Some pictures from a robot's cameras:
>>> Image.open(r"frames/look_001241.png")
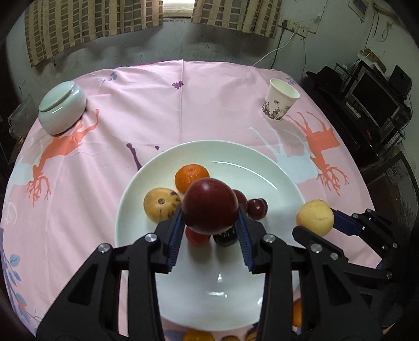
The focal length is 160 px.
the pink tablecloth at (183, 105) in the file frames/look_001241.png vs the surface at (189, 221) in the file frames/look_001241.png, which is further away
The pink tablecloth at (183, 105) in the file frames/look_001241.png
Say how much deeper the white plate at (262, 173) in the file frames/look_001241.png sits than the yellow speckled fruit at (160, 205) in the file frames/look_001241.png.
Approx. 0.065 meters
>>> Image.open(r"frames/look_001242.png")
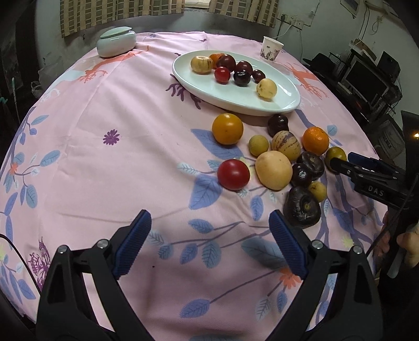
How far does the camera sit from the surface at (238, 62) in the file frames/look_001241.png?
Approx. 0.882 meters
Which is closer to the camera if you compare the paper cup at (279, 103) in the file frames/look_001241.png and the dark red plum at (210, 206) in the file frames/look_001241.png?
The dark red plum
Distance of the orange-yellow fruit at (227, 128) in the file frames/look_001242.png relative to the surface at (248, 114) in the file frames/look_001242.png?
Approx. 0.065 meters
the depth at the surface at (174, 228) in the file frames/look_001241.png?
Approx. 0.091 meters
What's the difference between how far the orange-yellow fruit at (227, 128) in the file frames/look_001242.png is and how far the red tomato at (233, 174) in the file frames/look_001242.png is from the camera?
Approx. 0.031 meters
